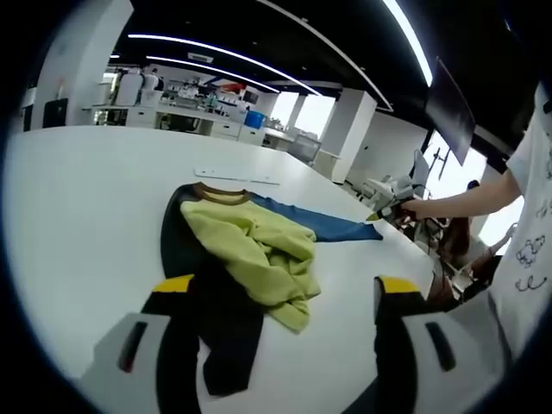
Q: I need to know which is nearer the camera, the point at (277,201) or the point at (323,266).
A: The point at (323,266).
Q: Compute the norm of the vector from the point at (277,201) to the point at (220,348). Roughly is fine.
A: Around 16 in.
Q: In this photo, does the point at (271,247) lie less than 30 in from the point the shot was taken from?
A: Yes.
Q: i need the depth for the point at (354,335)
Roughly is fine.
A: Around 8 in.
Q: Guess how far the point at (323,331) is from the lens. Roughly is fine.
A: Around 8 in.
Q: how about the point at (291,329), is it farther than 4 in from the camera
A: Yes.
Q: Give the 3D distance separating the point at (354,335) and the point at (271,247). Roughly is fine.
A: Around 8 in.
